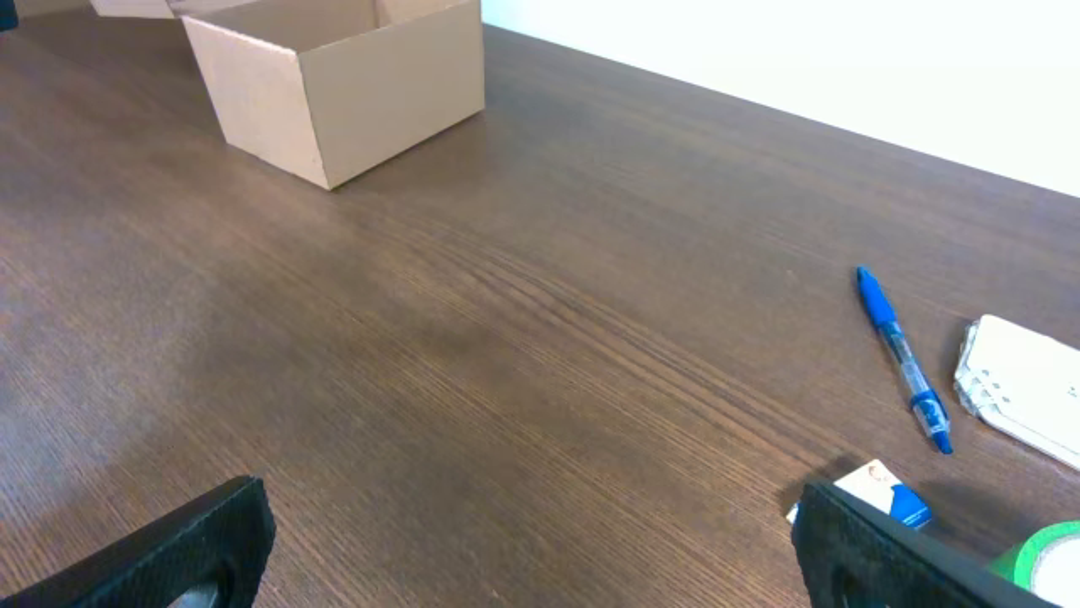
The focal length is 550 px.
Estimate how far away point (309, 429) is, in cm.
26.9
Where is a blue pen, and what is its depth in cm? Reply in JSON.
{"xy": [932, 414], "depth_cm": 28.0}
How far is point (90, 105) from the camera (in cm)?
52.0
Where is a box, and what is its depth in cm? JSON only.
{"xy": [343, 76], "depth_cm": 38.7}
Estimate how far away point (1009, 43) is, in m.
0.45
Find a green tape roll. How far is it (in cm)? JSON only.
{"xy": [1025, 564], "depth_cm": 18.6}
